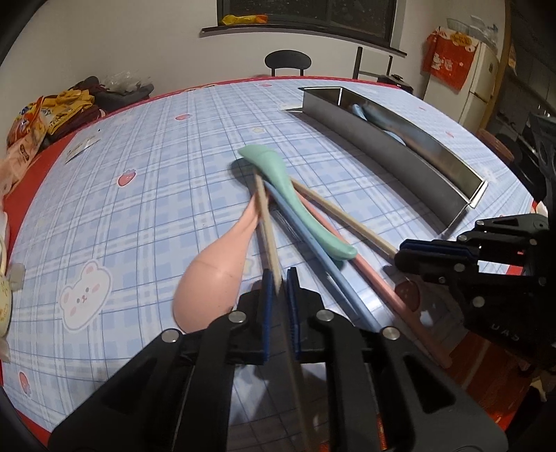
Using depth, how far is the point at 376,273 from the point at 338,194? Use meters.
0.083 meters.
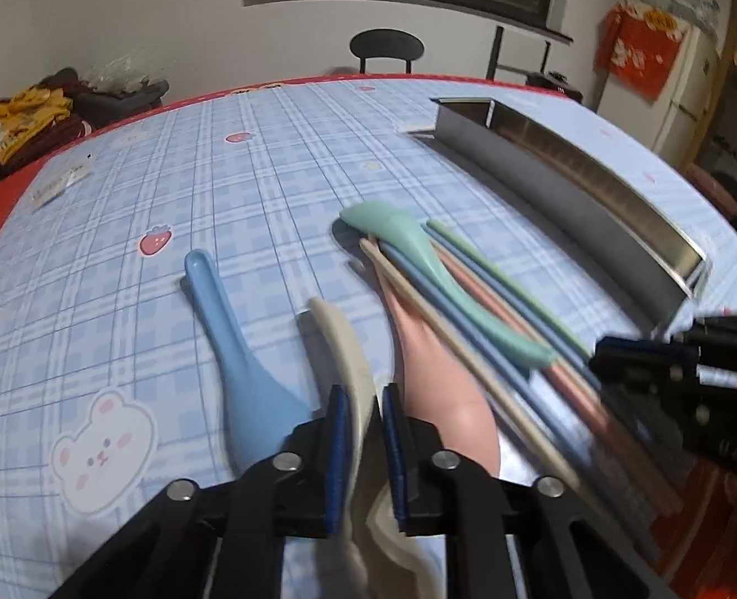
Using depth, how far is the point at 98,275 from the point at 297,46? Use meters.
1.181 meters.
